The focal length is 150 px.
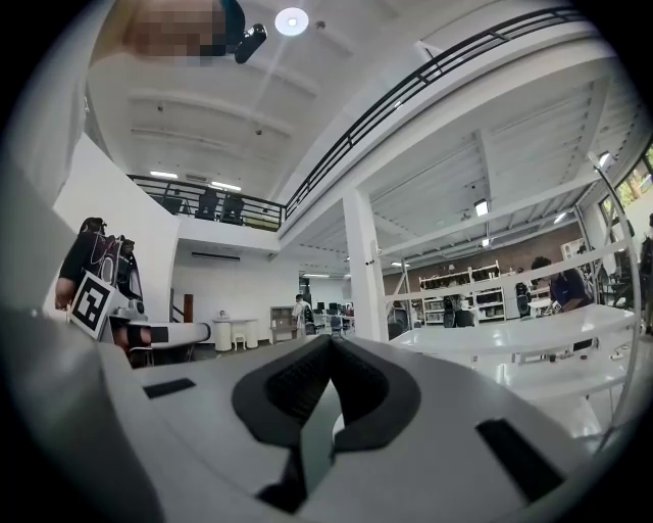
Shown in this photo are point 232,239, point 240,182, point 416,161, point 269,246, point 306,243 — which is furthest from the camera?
point 240,182

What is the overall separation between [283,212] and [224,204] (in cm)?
154.2

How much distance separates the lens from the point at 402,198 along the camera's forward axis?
222.8 cm

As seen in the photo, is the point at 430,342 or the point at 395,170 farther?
the point at 395,170

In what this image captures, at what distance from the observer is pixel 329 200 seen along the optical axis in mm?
2028

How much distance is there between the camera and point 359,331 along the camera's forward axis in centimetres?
138.3

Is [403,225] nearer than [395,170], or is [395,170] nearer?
[395,170]

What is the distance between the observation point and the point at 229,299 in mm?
3662

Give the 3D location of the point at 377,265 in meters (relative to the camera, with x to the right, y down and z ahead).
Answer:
(0.464, 0.052, 1.440)

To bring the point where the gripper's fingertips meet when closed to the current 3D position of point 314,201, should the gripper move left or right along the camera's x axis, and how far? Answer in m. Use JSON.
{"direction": "left", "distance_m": 0.210}

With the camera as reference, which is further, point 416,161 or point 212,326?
point 212,326

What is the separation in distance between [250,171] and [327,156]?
155.96 inches

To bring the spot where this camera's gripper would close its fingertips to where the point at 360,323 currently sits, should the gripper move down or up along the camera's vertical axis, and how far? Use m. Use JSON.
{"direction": "down", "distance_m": 0.552}

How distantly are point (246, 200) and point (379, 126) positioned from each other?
3898mm

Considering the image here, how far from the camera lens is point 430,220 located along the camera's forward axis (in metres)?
2.865

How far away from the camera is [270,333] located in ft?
13.496

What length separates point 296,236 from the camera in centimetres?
283.4

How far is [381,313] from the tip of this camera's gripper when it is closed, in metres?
1.401

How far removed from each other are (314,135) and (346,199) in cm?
282.1

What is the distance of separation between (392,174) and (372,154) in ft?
0.987

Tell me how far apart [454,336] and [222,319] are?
457.5cm

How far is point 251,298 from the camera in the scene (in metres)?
4.043

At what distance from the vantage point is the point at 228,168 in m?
4.546

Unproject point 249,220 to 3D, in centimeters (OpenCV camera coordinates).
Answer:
(-199.4, -99.6, 356.9)

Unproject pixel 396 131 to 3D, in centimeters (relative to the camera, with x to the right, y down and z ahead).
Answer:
(66.3, -125.8, 117.9)

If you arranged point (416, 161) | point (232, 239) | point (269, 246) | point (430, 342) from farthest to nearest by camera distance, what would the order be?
point (269, 246)
point (232, 239)
point (416, 161)
point (430, 342)

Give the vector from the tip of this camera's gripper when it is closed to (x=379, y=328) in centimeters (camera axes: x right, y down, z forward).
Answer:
(47.2, 58.3, 121.3)
